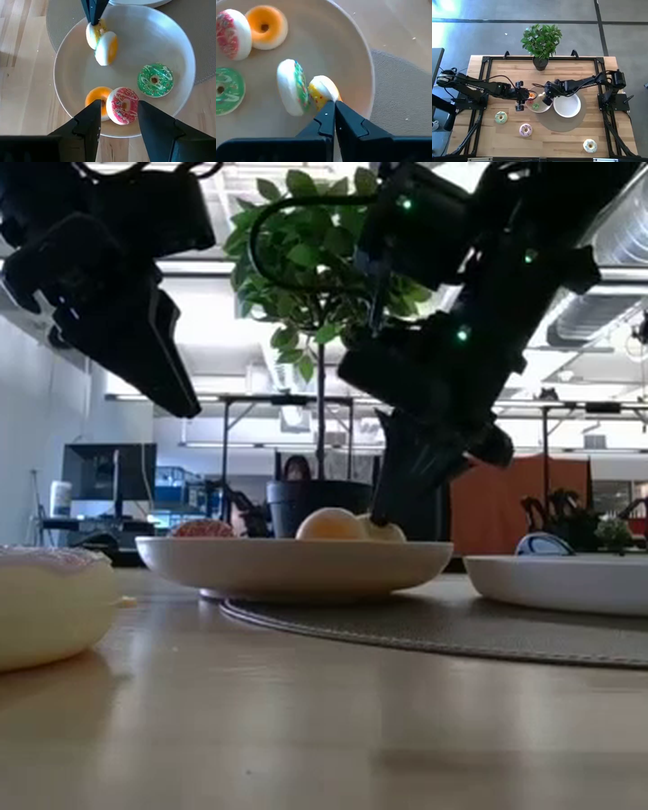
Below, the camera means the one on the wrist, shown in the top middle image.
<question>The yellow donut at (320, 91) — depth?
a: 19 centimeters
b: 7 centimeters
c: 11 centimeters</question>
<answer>c</answer>
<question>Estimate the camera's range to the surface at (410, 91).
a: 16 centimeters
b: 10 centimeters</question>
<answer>a</answer>
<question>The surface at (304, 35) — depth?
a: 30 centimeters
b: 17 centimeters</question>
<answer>b</answer>
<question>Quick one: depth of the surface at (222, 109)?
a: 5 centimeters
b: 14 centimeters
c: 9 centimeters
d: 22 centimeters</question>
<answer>b</answer>
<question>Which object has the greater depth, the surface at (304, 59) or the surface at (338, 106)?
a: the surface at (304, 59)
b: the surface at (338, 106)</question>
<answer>a</answer>
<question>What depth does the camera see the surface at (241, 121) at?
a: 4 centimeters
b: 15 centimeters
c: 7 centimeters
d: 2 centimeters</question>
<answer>b</answer>
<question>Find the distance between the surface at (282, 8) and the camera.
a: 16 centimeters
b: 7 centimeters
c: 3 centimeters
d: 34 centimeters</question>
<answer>a</answer>
